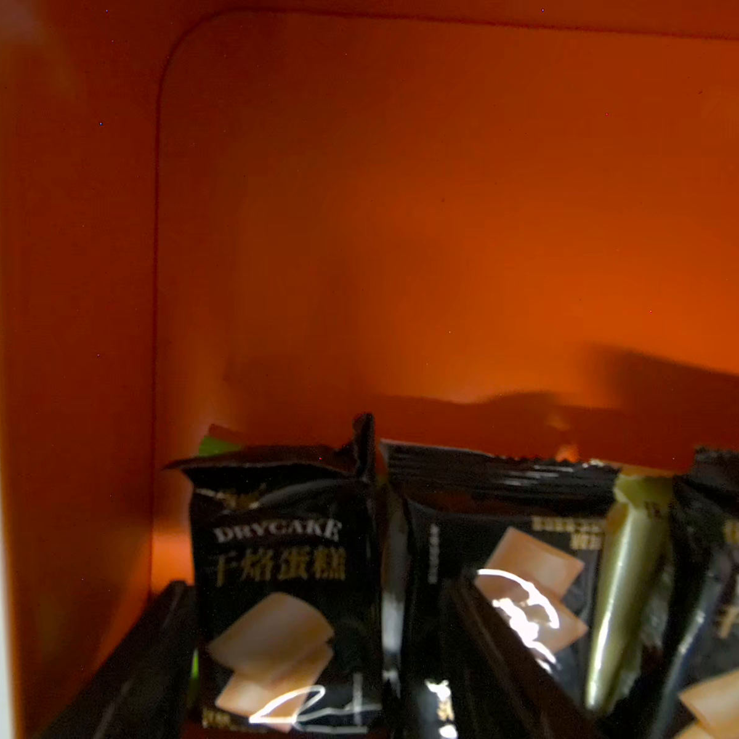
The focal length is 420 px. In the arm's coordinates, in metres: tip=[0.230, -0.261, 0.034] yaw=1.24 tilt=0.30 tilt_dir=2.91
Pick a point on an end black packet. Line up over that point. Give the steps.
End black packet: at (286, 576)
Spot straight below the gripper: (321, 596)
Offset right in the picture: about -0.008 m
Offset up in the picture: about 0.007 m
Picture right, in the arm's axes = (cos(yaw), sin(yaw)) = (cos(1.24), sin(1.24)) = (0.325, 0.946)
Picture up, in the arm's axes = (-sin(yaw), cos(yaw)) = (-0.946, 0.325)
Move = offset right * picture right + offset up * picture up = -0.008 * (0.325, 0.946) + 0.007 * (-0.946, 0.325) = (-0.009, -0.005) m
Goal = tip + move = (0.230, -0.261) + (-0.009, -0.005) = (0.221, -0.266) m
Length of the move = sqrt((-0.009)^2 + (-0.005)^2) = 0.010 m
Lined up before moving (within 0.02 m)? 0.010 < 0.02, so yes
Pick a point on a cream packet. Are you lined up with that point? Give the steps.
Cream packet: at (630, 576)
Spot straight below the gripper: (321, 596)
Offset right in the picture: about 0.066 m
Offset up in the picture: about 0.008 m
Picture right, in the arm's axes = (cos(yaw), sin(yaw)) = (cos(1.24), sin(1.24)) = (0.325, 0.946)
Picture up, in the arm's axes = (-sin(yaw), cos(yaw)) = (-0.946, 0.325)
Move = offset right * picture right + offset up * picture up = 0.066 * (0.325, 0.946) + 0.008 * (-0.946, 0.325) = (0.014, 0.065) m
Goal = tip + move = (0.230, -0.261) + (0.014, 0.065) = (0.244, -0.196) m
Length of the move = sqrt(0.014^2 + 0.065^2) = 0.066 m
Lined up (within 0.02 m)? 0.066 >= 0.02, so no
